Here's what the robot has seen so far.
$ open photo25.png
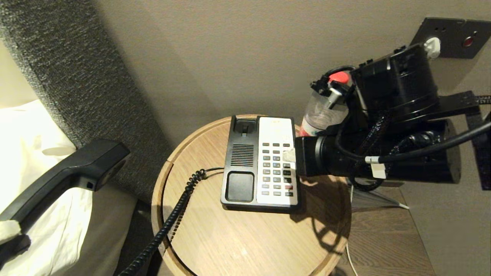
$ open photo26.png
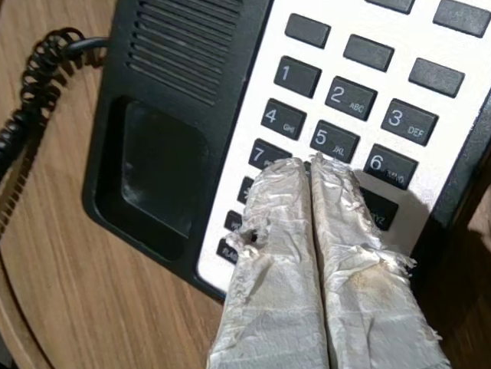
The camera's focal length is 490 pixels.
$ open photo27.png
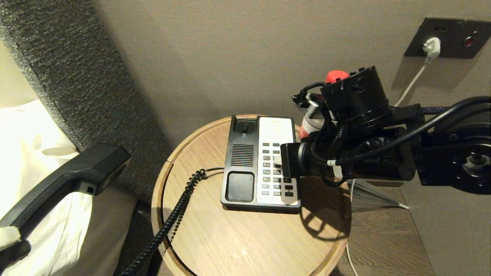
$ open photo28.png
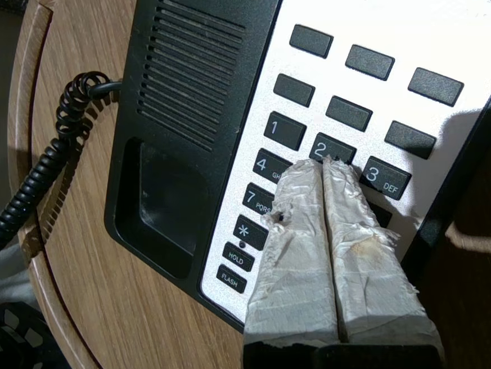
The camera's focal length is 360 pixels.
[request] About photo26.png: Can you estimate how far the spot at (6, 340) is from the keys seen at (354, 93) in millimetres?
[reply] 265 millimetres
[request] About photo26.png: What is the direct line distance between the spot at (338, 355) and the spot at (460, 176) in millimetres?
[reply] 87 millimetres
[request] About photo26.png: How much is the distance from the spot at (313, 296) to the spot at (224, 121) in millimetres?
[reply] 107 millimetres
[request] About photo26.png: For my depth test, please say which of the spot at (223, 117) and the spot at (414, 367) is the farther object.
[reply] the spot at (223, 117)
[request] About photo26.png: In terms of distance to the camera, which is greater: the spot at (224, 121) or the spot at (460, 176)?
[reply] the spot at (224, 121)
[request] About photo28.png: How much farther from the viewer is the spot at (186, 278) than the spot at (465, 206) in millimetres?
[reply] 41 millimetres
